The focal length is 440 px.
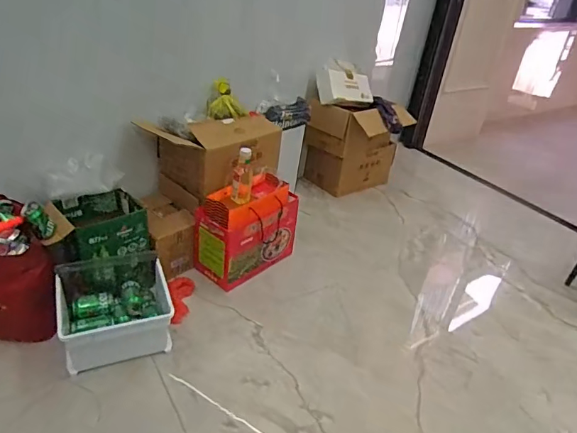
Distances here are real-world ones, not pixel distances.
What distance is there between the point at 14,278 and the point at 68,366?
0.29 meters

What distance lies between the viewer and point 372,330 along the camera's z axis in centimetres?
156.7

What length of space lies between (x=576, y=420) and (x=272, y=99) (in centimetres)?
166.5

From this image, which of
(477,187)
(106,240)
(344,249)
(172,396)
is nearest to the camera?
(172,396)

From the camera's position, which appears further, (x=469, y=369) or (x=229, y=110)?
(x=229, y=110)

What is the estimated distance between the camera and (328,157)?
2.31 metres

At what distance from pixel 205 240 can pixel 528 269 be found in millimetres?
1434

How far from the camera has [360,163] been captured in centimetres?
235.7

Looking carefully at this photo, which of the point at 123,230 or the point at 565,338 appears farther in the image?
the point at 565,338

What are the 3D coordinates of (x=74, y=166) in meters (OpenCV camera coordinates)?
(-0.685, -0.161, 1.393)

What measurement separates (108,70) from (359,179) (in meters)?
1.42

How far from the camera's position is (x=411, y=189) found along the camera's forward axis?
2579 millimetres

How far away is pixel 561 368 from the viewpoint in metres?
1.52

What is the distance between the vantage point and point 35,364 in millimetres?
1254

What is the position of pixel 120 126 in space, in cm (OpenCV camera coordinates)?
(-57.3, -30.6, 148.4)

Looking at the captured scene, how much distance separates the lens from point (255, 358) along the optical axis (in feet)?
4.55

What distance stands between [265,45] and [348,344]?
4.467 feet

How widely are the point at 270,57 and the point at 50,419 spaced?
1651 millimetres

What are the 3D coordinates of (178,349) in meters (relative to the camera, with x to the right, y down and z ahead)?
(-0.350, 0.422, 1.391)

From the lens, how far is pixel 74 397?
3.924ft

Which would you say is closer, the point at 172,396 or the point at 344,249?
the point at 172,396

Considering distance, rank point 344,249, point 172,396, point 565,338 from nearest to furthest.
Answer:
point 172,396
point 565,338
point 344,249

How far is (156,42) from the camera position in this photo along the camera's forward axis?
1.62 metres
